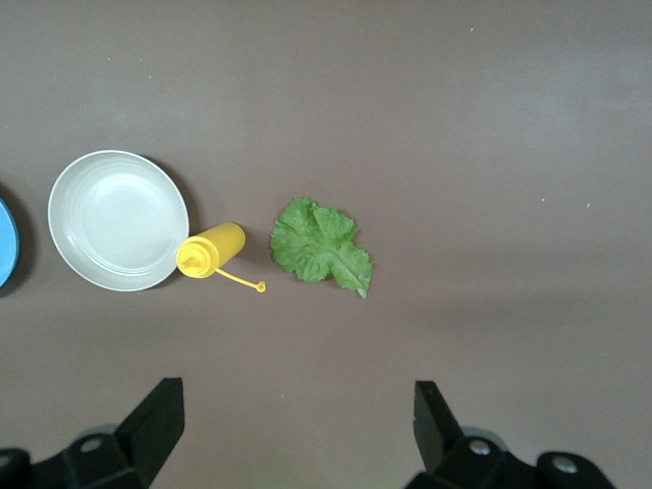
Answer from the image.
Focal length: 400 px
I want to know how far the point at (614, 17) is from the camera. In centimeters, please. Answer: Around 50.6 centimeters.
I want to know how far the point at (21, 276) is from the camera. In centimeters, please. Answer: Around 59.0 centimeters.
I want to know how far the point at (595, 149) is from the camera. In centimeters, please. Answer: Around 53.8 centimeters.
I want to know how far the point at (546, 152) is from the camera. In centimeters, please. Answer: Around 54.0 centimeters.
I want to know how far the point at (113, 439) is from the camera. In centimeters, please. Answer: Around 11.2 centimeters.
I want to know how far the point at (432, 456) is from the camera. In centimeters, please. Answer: Around 12.1 centimeters.
